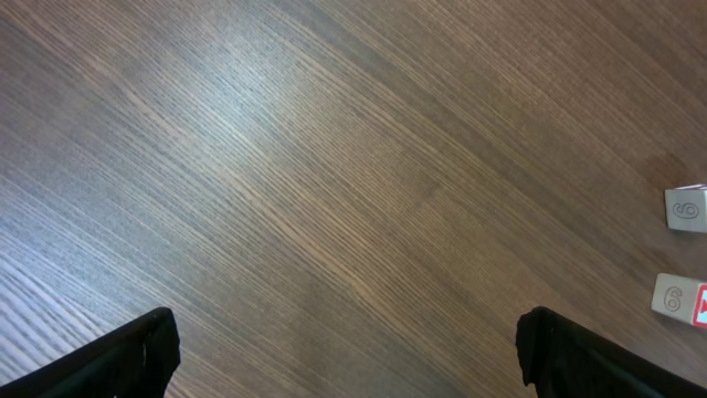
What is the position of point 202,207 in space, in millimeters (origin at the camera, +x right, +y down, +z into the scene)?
(-102, 5, 238)

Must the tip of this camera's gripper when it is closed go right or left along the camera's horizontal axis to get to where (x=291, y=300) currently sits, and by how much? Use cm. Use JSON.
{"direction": "left", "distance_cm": 4.3}

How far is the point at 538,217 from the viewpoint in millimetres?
262

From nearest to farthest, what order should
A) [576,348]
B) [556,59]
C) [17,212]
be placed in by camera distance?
1. [576,348]
2. [17,212]
3. [556,59]

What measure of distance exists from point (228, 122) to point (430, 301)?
0.611 feet

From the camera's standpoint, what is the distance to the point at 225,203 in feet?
0.79

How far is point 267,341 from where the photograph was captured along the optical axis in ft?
0.80

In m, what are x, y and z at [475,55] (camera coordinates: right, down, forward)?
(0.085, -0.103, 0.254)

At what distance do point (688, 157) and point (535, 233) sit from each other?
13.7 cm

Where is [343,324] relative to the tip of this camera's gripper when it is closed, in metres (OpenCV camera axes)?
(-0.008, 0.053, 0.154)

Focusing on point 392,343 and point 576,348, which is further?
point 392,343

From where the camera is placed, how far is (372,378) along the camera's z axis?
25.3 cm

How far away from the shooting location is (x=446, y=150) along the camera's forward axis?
254mm

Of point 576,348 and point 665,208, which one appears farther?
point 665,208

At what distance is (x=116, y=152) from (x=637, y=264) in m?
0.38

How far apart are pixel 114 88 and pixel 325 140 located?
5.54 inches

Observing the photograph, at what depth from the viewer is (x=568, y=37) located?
260 millimetres

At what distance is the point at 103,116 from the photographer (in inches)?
9.08

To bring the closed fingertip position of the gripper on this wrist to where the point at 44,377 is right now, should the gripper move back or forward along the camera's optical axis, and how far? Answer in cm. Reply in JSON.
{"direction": "back", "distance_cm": 3.6}

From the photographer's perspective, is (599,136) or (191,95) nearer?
(191,95)

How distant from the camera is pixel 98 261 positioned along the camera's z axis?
0.763 ft

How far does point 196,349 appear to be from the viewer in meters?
0.24

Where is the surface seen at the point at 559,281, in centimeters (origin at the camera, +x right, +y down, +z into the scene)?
(15.1, 6.0, 26.5)

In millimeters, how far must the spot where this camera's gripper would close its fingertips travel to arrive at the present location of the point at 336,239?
153

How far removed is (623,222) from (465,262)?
12.7 cm

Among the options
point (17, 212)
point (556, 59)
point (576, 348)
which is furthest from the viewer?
point (556, 59)

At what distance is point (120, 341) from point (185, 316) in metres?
0.19
